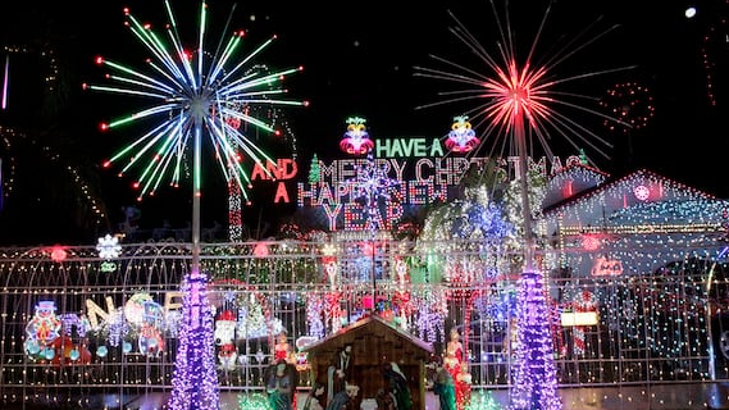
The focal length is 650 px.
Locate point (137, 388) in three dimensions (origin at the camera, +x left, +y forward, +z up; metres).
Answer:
(4.46, 12.75, -3.61)

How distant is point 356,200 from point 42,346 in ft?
63.0

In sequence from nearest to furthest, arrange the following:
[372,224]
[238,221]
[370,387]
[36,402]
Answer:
[370,387] < [36,402] < [372,224] < [238,221]

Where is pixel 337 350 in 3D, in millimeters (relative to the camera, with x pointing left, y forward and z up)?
(353, 8527, -1909)

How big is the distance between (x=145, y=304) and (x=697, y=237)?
12034mm

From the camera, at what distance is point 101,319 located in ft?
51.9

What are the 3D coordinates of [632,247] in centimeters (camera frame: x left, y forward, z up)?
(-468, 1138, -75)

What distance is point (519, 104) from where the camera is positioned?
9.29 meters

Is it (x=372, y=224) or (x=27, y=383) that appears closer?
(x=27, y=383)

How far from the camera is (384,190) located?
1119 inches

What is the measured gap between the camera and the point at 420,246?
14.1m

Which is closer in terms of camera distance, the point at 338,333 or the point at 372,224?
the point at 338,333

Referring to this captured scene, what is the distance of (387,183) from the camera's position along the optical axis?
29.4 meters

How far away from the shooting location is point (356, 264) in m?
17.0

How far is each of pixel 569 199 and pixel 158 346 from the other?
18088mm

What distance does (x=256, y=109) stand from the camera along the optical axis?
1974cm

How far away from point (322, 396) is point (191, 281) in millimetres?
2565

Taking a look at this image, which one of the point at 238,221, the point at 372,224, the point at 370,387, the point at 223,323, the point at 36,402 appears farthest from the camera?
the point at 238,221

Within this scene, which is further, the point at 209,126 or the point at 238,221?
the point at 238,221

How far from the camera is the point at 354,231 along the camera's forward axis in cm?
2765

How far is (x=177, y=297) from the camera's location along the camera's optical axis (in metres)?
16.2

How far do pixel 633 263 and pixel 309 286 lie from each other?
1189cm

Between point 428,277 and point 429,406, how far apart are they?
911cm
